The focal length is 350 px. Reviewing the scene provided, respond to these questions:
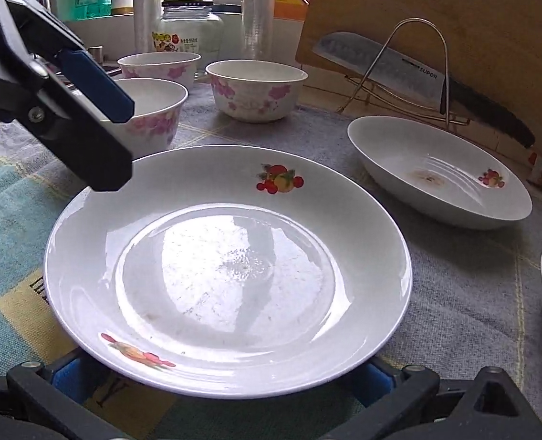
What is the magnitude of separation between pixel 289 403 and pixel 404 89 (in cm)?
38.3

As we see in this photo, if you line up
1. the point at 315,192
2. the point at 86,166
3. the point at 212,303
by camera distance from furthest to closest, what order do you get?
the point at 315,192 → the point at 212,303 → the point at 86,166

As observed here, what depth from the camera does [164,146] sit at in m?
0.268

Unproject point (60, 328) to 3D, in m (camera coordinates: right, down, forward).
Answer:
(-0.099, 0.050, 0.141)

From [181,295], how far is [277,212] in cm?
8.8

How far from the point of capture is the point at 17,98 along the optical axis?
0.074 metres

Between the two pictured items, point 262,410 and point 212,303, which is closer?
point 262,410

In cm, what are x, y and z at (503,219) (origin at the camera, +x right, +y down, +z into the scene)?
(16.4, -0.6, 21.1)

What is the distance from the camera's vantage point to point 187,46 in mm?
485

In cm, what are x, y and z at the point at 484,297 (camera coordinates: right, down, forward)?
(13.8, 4.4, 19.3)

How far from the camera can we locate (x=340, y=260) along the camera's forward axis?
0.631 ft

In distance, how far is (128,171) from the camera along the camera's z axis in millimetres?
109

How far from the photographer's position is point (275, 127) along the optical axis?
36.4 cm

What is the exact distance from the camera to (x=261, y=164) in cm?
23.7

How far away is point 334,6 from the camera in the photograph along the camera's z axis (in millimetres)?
401

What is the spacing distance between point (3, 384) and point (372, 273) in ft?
0.531

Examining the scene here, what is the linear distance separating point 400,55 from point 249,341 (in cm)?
38.1

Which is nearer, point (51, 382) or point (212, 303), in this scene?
point (51, 382)

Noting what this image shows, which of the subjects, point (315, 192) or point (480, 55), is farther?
point (480, 55)

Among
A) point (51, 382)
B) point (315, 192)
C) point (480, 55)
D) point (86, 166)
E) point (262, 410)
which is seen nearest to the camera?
point (51, 382)

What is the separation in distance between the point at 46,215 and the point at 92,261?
0.087m

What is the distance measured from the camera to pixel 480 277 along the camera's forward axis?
20.8 cm

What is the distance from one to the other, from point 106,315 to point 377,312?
4.44 inches
